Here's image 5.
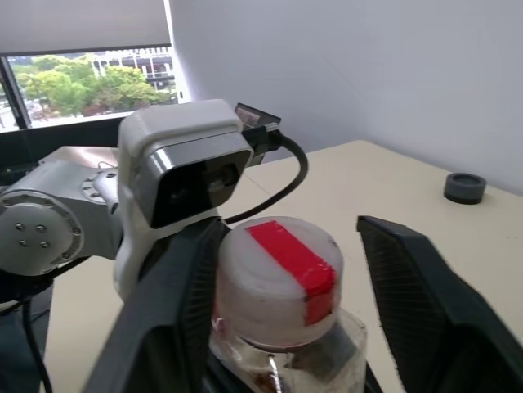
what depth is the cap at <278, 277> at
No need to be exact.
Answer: ~3 inches
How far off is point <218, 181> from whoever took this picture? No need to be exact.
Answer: ~5 inches
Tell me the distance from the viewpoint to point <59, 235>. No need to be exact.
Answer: ~8 inches
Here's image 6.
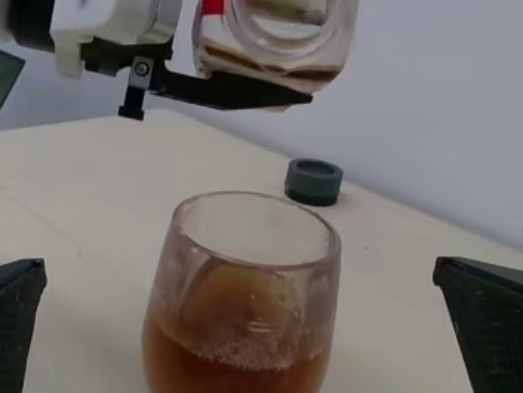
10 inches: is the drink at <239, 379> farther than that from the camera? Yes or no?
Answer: no
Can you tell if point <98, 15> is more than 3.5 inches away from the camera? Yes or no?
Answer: yes
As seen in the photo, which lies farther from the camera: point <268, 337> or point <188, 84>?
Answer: point <188, 84>
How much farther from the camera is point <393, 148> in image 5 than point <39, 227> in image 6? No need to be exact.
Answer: 12 inches
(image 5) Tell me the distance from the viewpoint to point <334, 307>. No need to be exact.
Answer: ~3 inches
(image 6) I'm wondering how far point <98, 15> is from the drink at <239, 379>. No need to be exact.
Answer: ~5 inches
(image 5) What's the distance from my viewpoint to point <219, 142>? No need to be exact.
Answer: ~5 inches
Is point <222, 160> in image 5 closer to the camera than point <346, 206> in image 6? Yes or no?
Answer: yes
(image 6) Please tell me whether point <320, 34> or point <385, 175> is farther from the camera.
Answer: point <385, 175>
